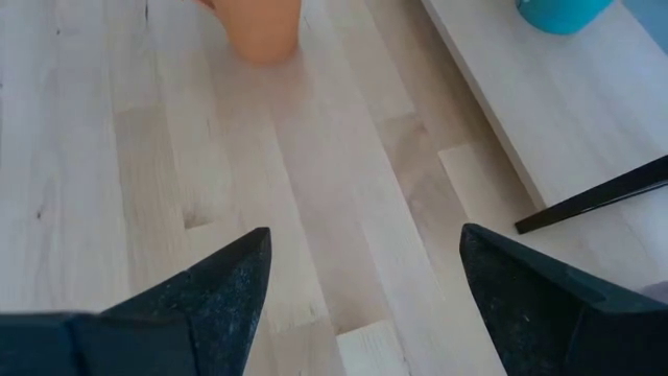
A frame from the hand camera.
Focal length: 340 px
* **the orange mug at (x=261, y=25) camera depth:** 297mm
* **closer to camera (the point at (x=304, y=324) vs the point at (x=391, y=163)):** The point at (x=304, y=324)
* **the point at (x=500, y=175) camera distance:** 312mm
